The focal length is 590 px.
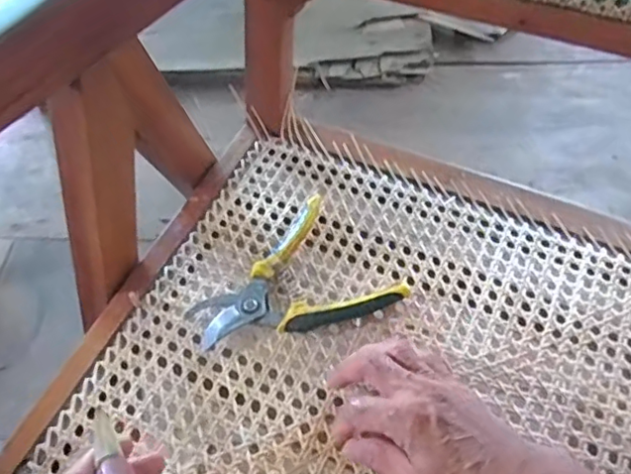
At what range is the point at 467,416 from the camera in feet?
1.316

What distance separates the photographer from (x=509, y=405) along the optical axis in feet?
1.567

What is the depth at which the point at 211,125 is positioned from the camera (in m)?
1.340

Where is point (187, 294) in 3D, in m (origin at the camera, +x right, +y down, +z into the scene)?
(-0.118, 0.053, 0.542)

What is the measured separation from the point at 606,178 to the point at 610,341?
802mm

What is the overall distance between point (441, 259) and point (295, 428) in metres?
0.210

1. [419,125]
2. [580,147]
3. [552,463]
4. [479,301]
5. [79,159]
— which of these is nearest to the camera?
[552,463]

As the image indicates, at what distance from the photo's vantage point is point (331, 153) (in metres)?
0.643

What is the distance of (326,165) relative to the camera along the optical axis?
635 millimetres

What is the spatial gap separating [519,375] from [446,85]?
1.071 m

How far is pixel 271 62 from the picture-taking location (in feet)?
1.998

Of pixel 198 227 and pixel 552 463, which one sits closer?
pixel 552 463

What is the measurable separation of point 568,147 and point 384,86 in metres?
0.429

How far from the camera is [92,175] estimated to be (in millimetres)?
469

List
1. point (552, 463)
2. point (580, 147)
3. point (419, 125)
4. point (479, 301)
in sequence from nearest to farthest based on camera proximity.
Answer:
point (552, 463) < point (479, 301) < point (580, 147) < point (419, 125)

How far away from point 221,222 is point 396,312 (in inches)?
7.71

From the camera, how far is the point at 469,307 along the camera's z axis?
0.531 meters

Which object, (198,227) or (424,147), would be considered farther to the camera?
(424,147)

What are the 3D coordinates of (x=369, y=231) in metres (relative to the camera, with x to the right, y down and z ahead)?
(0.054, -0.005, 0.581)

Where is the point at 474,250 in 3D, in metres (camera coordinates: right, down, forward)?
(0.154, 0.013, 0.568)

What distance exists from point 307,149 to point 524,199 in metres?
0.235

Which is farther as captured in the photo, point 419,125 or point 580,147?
point 419,125

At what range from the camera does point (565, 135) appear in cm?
129.7
